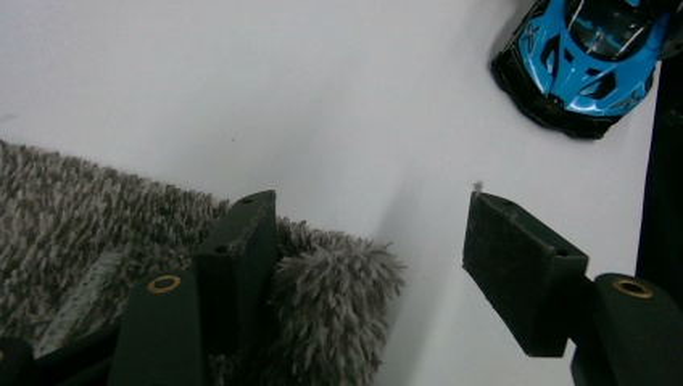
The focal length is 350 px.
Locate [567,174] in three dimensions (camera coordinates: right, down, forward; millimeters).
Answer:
(111, -9, 170)

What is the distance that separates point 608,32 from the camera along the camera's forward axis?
0.548ft

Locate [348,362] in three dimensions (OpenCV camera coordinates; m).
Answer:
(0.001, 0.030, 0.063)

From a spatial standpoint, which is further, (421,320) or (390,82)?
(390,82)

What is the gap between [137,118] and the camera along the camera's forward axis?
0.459ft

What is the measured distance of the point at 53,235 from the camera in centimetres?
10.8

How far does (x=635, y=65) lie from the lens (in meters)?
0.167

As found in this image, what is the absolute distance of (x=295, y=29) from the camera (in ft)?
0.559

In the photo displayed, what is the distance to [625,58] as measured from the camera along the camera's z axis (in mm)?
167

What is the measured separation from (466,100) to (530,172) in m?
0.047

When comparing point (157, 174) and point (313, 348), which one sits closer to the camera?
point (313, 348)

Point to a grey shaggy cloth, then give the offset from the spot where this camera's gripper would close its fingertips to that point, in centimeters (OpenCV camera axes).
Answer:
(97, 242), offset (-8.8, 0.8, -0.3)

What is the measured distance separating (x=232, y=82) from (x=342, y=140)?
0.055 m

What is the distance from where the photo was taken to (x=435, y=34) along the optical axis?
18.6 centimetres

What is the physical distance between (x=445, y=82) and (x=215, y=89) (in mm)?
110

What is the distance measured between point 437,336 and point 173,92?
0.145 m

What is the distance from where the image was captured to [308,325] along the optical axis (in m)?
0.066

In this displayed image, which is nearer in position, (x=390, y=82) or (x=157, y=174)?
(x=157, y=174)
